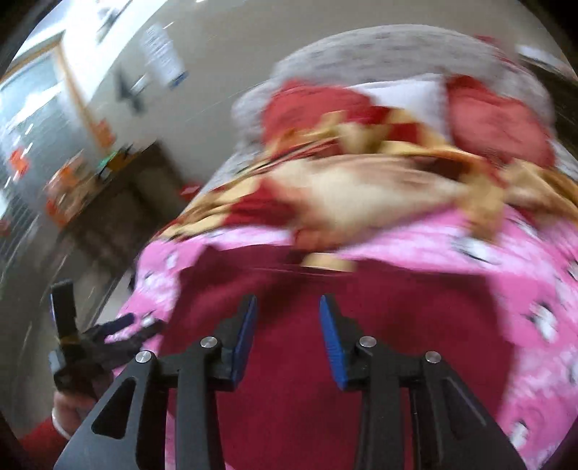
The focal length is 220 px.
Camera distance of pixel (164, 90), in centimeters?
About 106.4 cm.

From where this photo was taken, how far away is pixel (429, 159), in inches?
9.3 in, roughly.

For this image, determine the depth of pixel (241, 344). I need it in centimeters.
Approximately 7.9 cm.

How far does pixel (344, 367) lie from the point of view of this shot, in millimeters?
About 66 mm from the camera.

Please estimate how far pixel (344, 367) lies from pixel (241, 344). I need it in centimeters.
I get 4.0 cm.

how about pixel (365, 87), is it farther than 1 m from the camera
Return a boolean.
false

